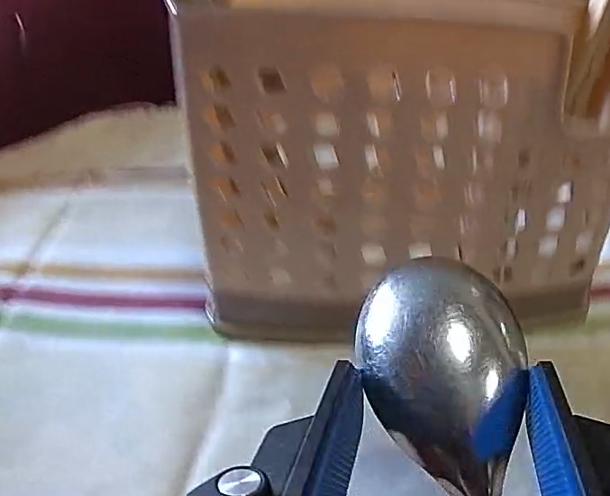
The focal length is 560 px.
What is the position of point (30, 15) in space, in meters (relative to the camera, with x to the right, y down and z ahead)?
(-0.404, -0.310, 0.663)

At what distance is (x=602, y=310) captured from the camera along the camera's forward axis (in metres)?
0.249

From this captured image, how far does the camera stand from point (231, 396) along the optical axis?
0.224 meters

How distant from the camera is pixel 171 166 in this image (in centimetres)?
40.7

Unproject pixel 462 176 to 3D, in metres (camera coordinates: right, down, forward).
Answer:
(0.057, -0.026, 0.196)

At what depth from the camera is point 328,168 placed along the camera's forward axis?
0.198m

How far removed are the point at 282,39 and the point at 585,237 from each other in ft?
0.503

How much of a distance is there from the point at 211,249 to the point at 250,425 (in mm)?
72

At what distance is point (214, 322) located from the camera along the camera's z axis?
0.839 ft

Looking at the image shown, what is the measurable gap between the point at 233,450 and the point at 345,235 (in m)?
0.094

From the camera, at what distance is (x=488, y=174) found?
19.5cm

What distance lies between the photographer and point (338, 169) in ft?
0.649

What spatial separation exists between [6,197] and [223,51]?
273mm

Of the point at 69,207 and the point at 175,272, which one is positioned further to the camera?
the point at 69,207

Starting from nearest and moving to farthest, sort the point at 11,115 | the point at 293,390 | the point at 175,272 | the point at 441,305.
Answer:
the point at 441,305, the point at 293,390, the point at 175,272, the point at 11,115

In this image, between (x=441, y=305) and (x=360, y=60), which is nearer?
(x=441, y=305)

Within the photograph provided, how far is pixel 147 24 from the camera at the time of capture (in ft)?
2.778

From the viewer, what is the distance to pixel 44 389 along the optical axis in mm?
227

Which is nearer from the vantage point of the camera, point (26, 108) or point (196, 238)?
point (196, 238)

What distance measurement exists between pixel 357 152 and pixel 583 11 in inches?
4.90

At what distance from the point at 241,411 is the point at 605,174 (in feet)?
0.575

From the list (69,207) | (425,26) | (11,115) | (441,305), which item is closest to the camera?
(441,305)

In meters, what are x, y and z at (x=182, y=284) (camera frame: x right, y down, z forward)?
(-0.064, 0.018, 0.282)
